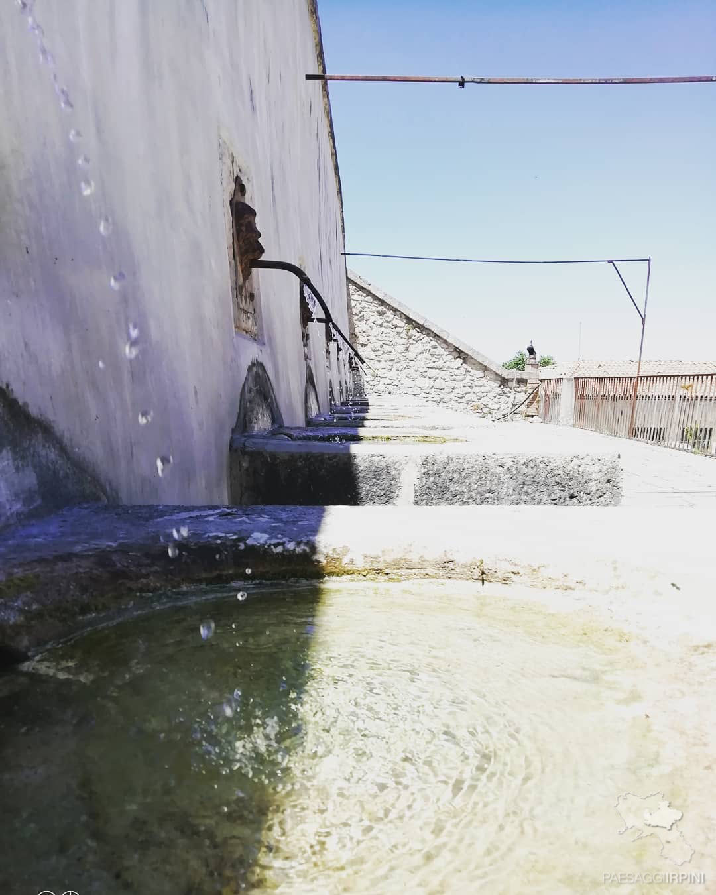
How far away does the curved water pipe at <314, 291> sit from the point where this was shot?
201.2 cm
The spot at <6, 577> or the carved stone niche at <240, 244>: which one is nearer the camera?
The spot at <6, 577>
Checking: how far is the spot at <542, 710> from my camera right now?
108.7 cm
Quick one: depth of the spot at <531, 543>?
121.2 cm
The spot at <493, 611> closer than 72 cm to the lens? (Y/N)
N
